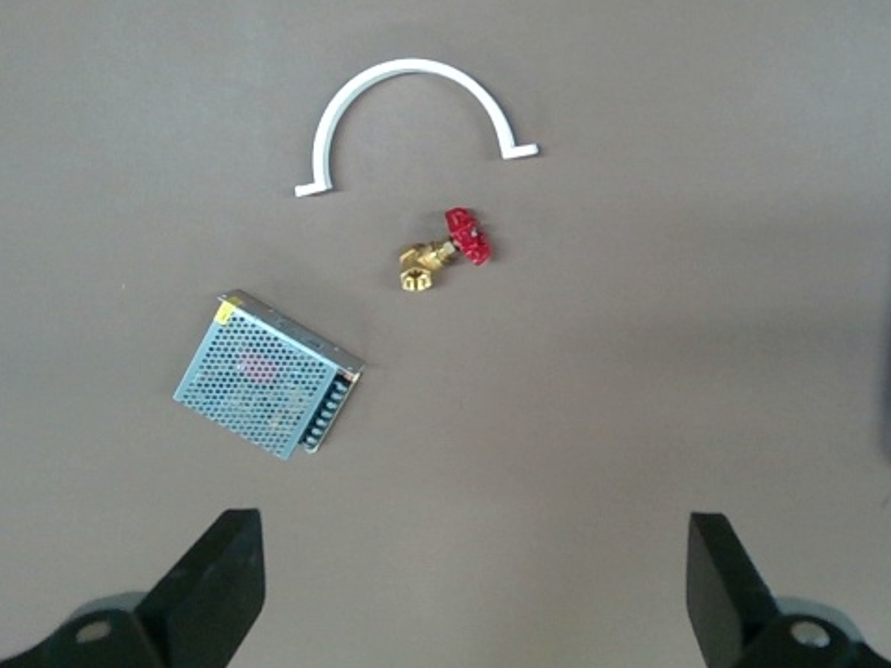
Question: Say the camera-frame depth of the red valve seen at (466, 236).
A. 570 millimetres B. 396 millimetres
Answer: A

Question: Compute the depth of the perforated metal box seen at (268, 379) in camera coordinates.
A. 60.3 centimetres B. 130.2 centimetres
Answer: A

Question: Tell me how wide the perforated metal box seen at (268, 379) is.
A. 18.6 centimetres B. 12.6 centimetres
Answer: B

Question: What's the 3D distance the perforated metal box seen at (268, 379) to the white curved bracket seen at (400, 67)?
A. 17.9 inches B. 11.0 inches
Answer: B

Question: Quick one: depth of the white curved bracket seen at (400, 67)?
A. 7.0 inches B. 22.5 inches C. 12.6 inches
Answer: B

